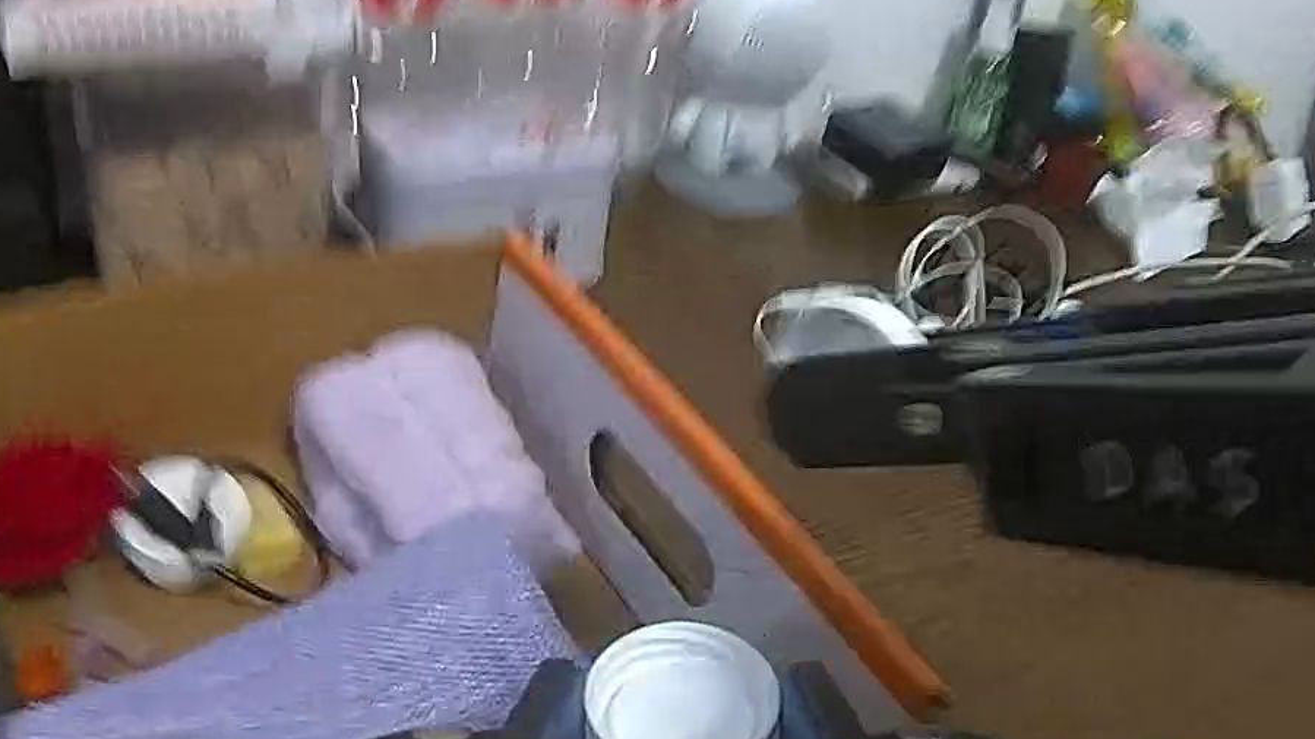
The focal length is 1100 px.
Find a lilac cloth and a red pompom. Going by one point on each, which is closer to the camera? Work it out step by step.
Lilac cloth: pixel (402, 439), depth ~ 30.2 cm
Red pompom: pixel (44, 512), depth ~ 27.0 cm
Depths: 27.0 < 30.2
Answer: red pompom
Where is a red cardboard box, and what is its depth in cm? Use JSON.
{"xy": [724, 498], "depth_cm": 27.0}
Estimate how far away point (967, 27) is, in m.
0.678
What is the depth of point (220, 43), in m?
0.322
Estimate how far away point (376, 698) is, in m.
0.240
